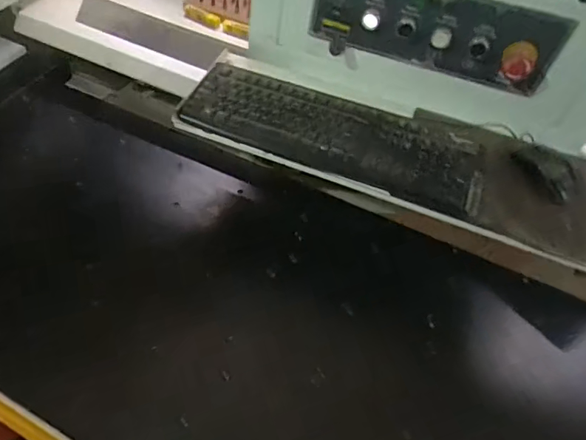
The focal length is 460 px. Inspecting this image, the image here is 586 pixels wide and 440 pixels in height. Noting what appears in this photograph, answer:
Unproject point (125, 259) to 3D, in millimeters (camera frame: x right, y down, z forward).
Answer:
(-326, 78, 875)

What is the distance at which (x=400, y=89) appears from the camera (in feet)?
2.649

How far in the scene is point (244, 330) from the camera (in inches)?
30.81

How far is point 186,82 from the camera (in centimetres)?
93.0

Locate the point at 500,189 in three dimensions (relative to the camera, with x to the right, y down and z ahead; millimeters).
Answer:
(305, -45, 729)

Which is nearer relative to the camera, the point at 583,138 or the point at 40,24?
the point at 583,138

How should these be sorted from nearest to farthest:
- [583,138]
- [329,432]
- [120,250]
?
[329,432] < [583,138] < [120,250]

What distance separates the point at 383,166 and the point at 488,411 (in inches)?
21.84

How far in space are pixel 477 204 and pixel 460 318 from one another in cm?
31.9

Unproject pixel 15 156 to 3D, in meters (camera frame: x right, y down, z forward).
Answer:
(-0.596, -0.137, 0.940)

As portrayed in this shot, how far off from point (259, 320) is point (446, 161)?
1.258ft

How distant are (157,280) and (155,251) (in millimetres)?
56

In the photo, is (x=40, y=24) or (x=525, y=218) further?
(x=40, y=24)

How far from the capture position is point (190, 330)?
821 millimetres

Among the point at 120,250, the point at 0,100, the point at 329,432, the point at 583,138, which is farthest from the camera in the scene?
the point at 0,100

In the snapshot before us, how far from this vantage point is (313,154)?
699 mm

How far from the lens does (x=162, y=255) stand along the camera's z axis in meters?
0.864

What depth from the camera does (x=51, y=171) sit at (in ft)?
2.983

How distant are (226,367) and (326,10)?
611 millimetres

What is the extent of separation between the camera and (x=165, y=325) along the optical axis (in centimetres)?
83.7

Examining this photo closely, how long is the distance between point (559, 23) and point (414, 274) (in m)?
0.479

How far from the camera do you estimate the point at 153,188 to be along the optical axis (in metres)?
0.902

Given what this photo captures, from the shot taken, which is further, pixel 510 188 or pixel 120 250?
pixel 120 250
